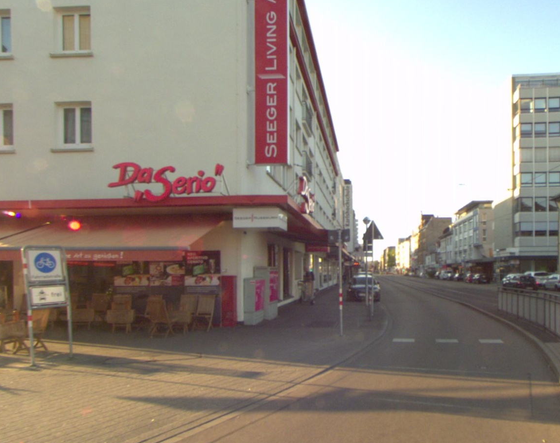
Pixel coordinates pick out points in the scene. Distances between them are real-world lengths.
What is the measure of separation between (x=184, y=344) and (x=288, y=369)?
3.87m

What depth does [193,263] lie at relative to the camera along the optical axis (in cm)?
1296

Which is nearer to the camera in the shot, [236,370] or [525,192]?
[236,370]

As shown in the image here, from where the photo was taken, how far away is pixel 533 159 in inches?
2162

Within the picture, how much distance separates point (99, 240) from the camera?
38.6ft

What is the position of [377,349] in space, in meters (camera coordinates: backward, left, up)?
(-9.33, -2.14, -2.80)

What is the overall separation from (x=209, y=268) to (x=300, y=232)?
12.1ft

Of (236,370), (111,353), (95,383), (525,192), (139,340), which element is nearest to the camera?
(95,383)

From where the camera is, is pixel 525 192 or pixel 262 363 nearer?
pixel 262 363

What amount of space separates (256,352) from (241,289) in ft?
12.1

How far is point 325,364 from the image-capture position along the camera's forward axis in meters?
8.03

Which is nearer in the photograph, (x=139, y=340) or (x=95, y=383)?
(x=95, y=383)

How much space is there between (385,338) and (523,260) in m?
61.8

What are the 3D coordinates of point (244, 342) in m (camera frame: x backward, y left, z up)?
(-10.83, 0.84, -2.97)

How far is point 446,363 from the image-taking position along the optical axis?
766 centimetres

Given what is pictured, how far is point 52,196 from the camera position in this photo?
1449 centimetres

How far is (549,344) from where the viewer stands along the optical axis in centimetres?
873

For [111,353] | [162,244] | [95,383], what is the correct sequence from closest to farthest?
[95,383] → [111,353] → [162,244]

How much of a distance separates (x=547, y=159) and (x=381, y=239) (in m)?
50.0

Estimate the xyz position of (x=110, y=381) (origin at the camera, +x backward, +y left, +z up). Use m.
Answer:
(-7.41, 2.70, -2.62)

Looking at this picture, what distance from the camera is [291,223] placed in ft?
49.4

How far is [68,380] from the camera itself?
25.3ft

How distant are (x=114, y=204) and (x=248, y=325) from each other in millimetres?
4814
